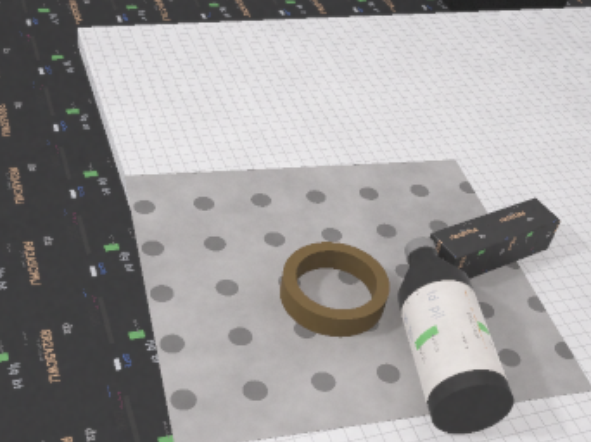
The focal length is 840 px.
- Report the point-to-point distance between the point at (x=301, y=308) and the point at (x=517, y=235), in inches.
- About 9.4 in
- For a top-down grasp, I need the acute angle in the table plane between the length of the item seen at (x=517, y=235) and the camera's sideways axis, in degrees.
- About 31 degrees
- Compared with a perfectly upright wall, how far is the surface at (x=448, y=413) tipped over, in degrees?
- About 0 degrees
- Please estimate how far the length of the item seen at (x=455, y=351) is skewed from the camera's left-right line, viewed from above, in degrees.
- About 83 degrees
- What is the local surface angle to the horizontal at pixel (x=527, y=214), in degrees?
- About 0 degrees
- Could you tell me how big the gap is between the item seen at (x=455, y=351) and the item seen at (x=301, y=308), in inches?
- About 0.3 in
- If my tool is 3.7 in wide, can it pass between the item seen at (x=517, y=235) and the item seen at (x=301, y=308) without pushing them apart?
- No
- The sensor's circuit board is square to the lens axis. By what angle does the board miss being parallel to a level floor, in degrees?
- About 49 degrees
